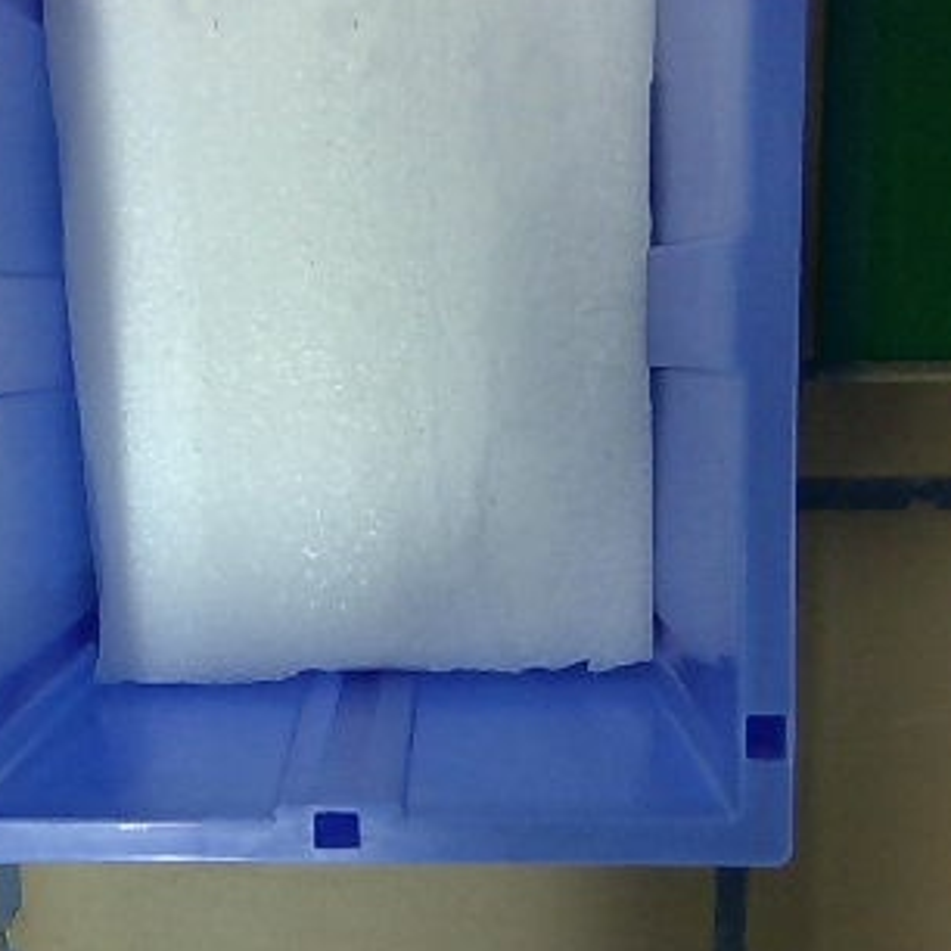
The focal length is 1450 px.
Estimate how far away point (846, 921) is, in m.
0.471
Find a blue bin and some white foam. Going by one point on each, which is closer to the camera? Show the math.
Blue bin: pixel (657, 762), depth ≈ 36.7 cm
White foam: pixel (352, 38), depth ≈ 40.8 cm
Comparison: 36.7 < 40.8
Answer: blue bin
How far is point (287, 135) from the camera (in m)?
0.415
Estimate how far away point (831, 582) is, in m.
0.449
